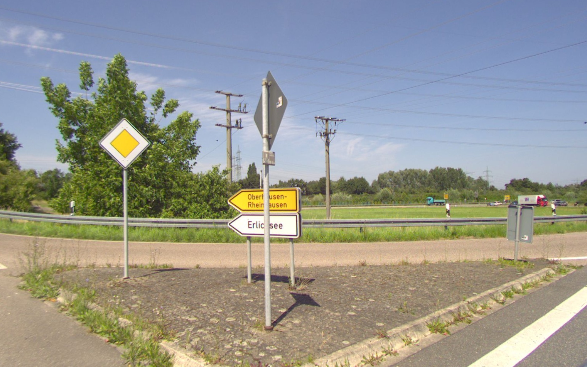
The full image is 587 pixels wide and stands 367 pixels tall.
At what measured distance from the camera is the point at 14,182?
2872cm

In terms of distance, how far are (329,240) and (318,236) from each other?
16.7 inches

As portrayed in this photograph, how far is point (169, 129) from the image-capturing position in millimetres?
19873

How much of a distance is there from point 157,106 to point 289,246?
11.8 m

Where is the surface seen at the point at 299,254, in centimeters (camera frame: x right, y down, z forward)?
(16, 184, 1036)

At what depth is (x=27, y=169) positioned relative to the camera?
2940 cm

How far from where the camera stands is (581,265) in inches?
339

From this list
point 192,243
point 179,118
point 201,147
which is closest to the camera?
point 192,243

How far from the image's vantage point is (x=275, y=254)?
10302mm

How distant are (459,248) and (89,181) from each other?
15666 mm

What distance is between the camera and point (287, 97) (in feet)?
12.4

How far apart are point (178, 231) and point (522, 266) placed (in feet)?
34.0

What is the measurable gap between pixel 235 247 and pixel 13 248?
21.3 ft

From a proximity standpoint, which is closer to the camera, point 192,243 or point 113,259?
point 113,259

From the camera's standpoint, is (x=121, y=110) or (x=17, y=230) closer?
(x=17, y=230)

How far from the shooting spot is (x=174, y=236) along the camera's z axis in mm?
13460

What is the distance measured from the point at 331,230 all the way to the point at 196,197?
22.0 feet

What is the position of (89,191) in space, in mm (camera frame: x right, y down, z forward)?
(-9436, 366, 17160)

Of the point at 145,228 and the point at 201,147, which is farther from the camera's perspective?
the point at 201,147

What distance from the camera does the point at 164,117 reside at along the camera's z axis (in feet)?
66.6

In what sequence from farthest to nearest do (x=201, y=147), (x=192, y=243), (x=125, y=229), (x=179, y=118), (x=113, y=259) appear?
(x=201, y=147), (x=179, y=118), (x=125, y=229), (x=192, y=243), (x=113, y=259)

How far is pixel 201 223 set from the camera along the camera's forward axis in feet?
46.0

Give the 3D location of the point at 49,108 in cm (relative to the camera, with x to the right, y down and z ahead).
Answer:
(-1091, -321, 1649)
